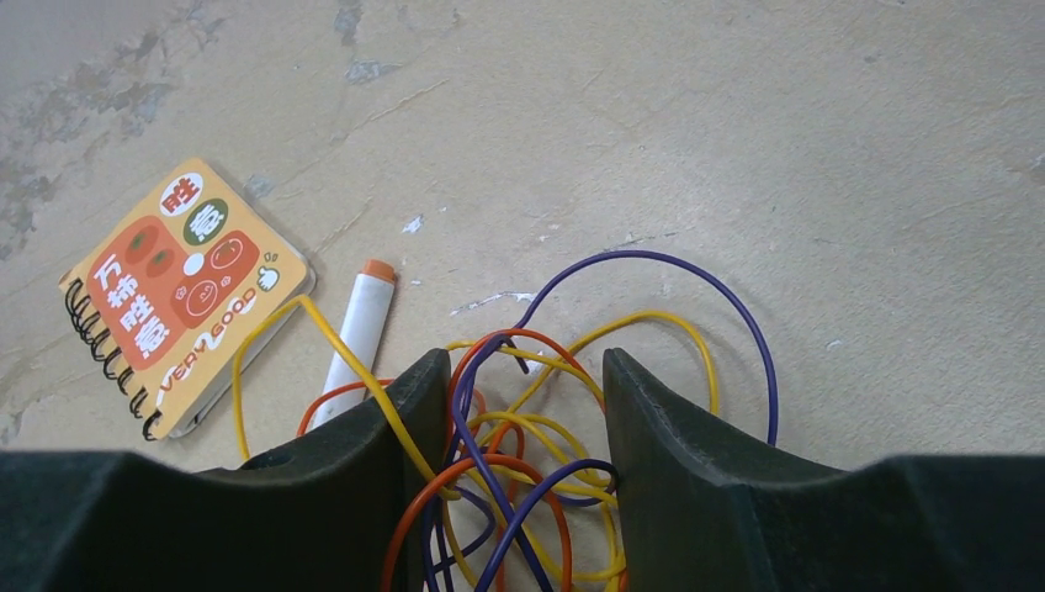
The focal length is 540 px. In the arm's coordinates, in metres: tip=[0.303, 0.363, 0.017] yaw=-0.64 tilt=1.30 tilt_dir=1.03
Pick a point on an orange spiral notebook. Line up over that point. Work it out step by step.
Orange spiral notebook: at (171, 296)
Where the gripper would land: (529, 361)
Gap right in the picture ≈ -0.147 m
Gap up in the picture ≈ 0.038 m
Picture right, in the arm's axes = (cos(yaw), sin(yaw)) = (cos(-0.64), sin(-0.64)) = (0.802, -0.597)
Picture up, in the arm's axes = (-sin(yaw), cos(yaw)) = (0.597, 0.802)
Move = gap right × picture right + gap up × picture up = -0.147 × (0.802, -0.597) + 0.038 × (0.597, 0.802) = (-0.095, 0.118) m
Target = tip + move = (0.303, 0.363) + (-0.095, 0.118) = (0.208, 0.481) m
Distance to move = √((-0.095)² + 0.118²) = 0.151 m
Already lined up (within 0.02 m)? 0.151 ≥ 0.02, so no
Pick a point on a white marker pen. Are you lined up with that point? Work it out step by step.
White marker pen: at (356, 327)
Where the gripper would land: (529, 361)
Gap right in the picture ≈ -0.060 m
Gap up in the picture ≈ 0.017 m
Picture right, in the arm's axes = (cos(yaw), sin(yaw)) = (cos(-0.64), sin(-0.64)) = (0.802, -0.597)
Picture up, in the arm's axes = (-sin(yaw), cos(yaw)) = (0.597, 0.802)
Move = gap right × picture right + gap up × picture up = -0.060 × (0.802, -0.597) + 0.017 × (0.597, 0.802) = (-0.038, 0.049) m
Target = tip + move = (0.303, 0.363) + (-0.038, 0.049) = (0.265, 0.412) m
Distance to move = √((-0.038)² + 0.049²) = 0.062 m
Lined up (within 0.02 m)? 0.062 ≥ 0.02, so no
